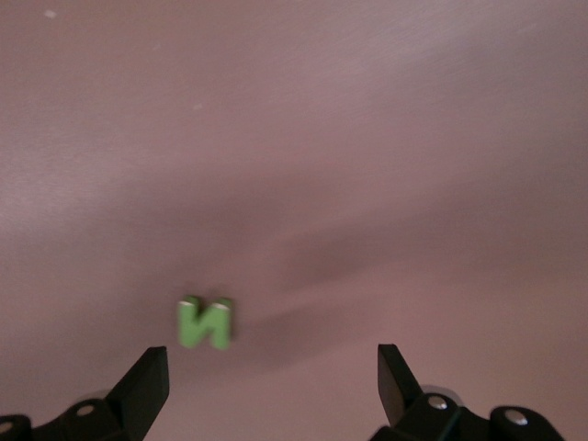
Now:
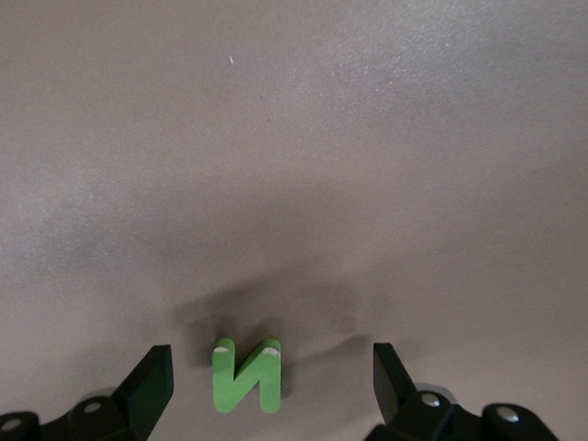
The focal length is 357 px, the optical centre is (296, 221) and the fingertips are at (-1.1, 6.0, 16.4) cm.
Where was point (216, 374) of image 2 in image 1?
[183, 319]
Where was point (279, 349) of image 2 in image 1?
[231, 307]
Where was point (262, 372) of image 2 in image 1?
[215, 320]
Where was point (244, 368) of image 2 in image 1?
[202, 317]
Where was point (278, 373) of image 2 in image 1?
[229, 323]
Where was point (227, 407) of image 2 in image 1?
[188, 344]
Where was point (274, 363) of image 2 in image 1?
[224, 315]
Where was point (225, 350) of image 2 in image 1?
[189, 304]
